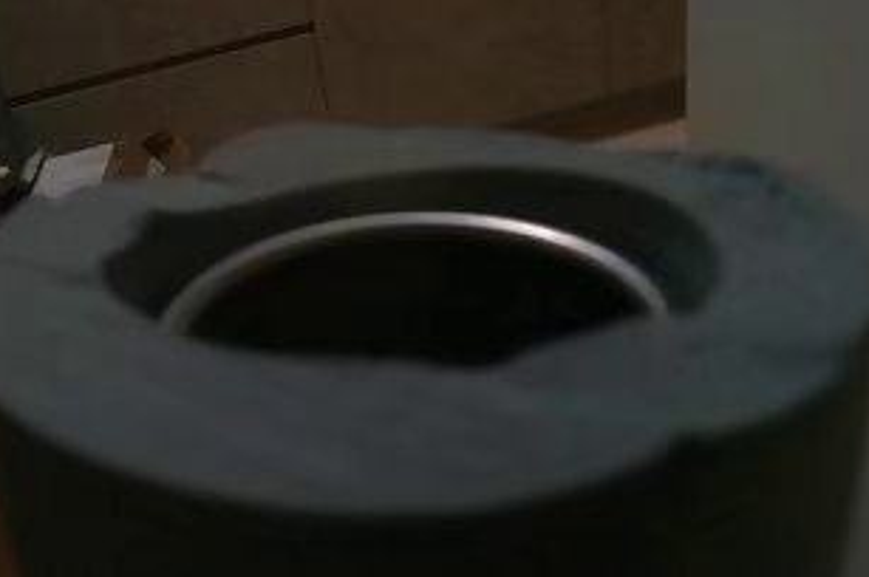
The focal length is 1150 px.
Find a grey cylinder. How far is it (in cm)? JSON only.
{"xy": [434, 561], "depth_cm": 5.2}
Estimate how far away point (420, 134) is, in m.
0.082
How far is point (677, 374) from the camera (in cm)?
6.0
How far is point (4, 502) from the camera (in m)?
0.062
